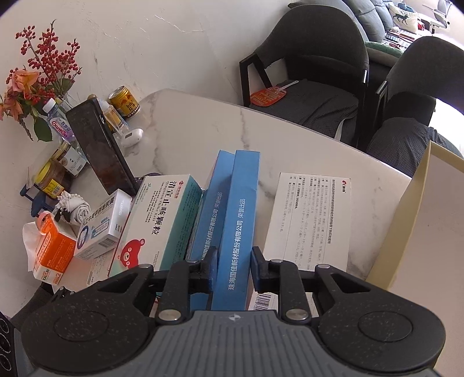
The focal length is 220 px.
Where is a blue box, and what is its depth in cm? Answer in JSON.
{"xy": [229, 295], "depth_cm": 12.0}
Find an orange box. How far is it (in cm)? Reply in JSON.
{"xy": [55, 249], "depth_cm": 31.5}
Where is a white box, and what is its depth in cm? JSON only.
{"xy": [100, 230], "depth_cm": 26.4}
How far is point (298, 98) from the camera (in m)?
0.836
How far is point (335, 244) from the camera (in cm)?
21.4
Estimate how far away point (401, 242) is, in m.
0.125
